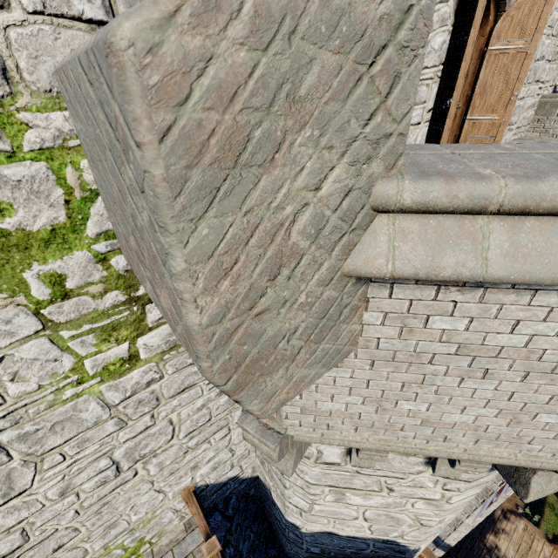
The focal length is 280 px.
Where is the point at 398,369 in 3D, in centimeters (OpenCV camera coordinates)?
(92, 70, 217)

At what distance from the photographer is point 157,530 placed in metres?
5.32

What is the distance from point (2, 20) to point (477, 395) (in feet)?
13.7

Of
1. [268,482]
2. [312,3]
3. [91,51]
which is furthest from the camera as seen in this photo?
[268,482]

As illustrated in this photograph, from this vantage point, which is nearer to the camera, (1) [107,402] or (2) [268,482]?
(1) [107,402]

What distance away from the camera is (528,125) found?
8391mm

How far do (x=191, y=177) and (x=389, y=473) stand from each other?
5046 millimetres

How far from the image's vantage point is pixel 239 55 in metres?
0.73

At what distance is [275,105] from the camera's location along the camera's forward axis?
0.85 metres

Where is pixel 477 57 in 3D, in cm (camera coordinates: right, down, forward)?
(391, -436, 550)

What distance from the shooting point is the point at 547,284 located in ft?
4.61

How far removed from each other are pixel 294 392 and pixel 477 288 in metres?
1.28

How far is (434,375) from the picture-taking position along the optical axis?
2.15 metres

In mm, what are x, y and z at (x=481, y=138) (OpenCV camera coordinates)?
(4419, -3070, 6082)

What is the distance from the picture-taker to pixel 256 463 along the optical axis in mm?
6766

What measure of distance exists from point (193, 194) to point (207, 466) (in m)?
6.17

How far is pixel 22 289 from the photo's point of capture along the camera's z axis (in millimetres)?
2369

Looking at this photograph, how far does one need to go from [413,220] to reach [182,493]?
6255 mm

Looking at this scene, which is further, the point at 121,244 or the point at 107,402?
the point at 107,402

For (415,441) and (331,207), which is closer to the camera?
(331,207)

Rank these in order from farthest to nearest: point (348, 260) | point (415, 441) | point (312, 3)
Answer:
point (415, 441) > point (348, 260) > point (312, 3)

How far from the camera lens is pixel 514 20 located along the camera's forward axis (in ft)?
16.5

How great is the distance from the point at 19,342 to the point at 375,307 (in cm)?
309
